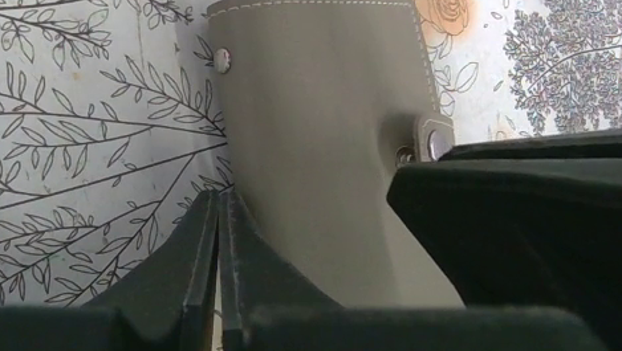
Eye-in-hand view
closer to viewer pixel (96, 43) vs pixel (337, 70):
pixel (96, 43)
range to pixel (524, 235):
11 centimeters
pixel (17, 191) range from camera:
12 centimeters
foreground pick, pixel (540, 58) vs pixel (287, 119):
pixel (287, 119)
pixel (601, 92) z-depth:
32 centimeters
pixel (601, 92) to pixel (337, 70) dist:
21 centimeters
est. distance pixel (96, 43) to pixel (524, 235):
10 centimeters
